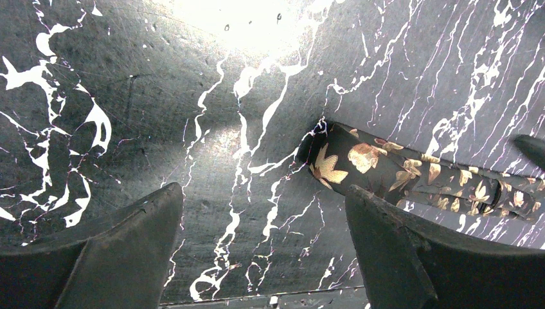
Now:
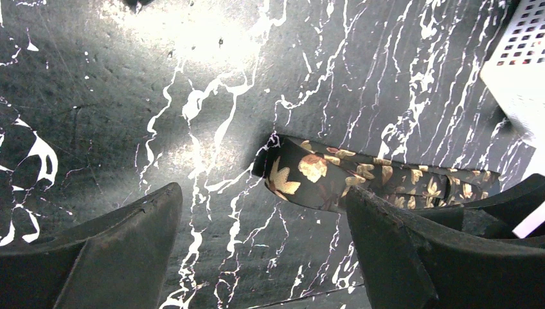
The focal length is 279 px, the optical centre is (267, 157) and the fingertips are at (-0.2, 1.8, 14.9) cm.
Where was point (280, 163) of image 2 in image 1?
[328, 150]
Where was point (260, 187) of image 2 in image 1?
[303, 173]
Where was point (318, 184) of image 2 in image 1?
[367, 176]
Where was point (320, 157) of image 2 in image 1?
[371, 147]
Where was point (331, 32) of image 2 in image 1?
[394, 13]
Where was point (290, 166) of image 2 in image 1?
[338, 154]
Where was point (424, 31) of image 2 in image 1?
[497, 17]
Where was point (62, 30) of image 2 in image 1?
out of view
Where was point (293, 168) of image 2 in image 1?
[342, 156]
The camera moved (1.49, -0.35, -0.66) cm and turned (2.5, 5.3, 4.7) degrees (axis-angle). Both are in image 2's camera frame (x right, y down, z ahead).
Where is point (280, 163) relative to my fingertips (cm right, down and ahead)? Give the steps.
In image 1: (328, 150)
Lens distortion: small
With the camera's turn undone = (328, 150) rotated by (-2.5, -5.3, -4.7) degrees = (301, 158)
Parallax in x = 301 - 280 = 21 px
Pixels from centre = 301 - 267 = 34 px
Depth = (focal length × move right - pixels from centre × move ahead) / parallax = (279 × 1.49 - 34 × (-0.66)) / 21 = (415.71 - (-22.44)) / 21 = 438.15 / 21 = 20.9 cm
Right of the camera = (x - centre x) × depth / focal length = (280 - 267) × 20.9 / 279 = 1.0 cm
Down from the camera = (y - centre y) × depth / focal length = (163 - 157) × 20.9 / 279 = 0.4 cm
From the fingertips = (right, down, depth) - fingertips = (1.0, 0.4, 20.9) - (-0.2, 1.8, 14.9) = (1.2, -1.4, 6.0) cm
Would closing now pinch that exact spot? no
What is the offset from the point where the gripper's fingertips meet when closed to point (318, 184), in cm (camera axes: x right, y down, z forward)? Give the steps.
In image 1: (367, 176)
Lens distortion: small
With the camera's turn undone = (367, 176) rotated by (-2.5, -5.3, -4.7) degrees = (341, 181)
Parallax in x = 341 - 318 = 23 px
Pixels from centre = 341 - 267 = 74 px
Depth = (focal length × move right - pixels from centre × move ahead) / parallax = (279 × 1.49 - 74 × (-0.66)) / 23 = (415.71 - (-48.84)) / 23 = 464.55 / 23 = 20.2 cm
Right of the camera = (x - centre x) × depth / focal length = (318 - 267) × 20.2 / 279 = 3.7 cm
Down from the camera = (y - centre y) × depth / focal length = (184 - 157) × 20.2 / 279 = 2.0 cm
From the fingertips = (right, down, depth) - fingertips = (3.7, 2.0, 20.2) - (-0.2, 1.8, 14.9) = (3.9, 0.2, 5.3) cm
Would closing now pinch that exact spot? no
